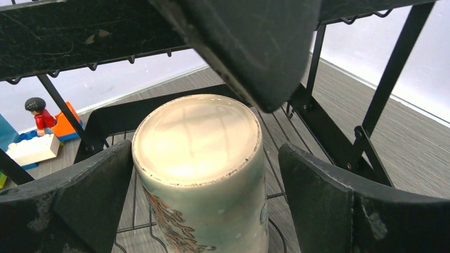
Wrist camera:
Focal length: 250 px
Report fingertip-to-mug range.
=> From the fingertips, the distance to the mug comes to 0.9 inches.
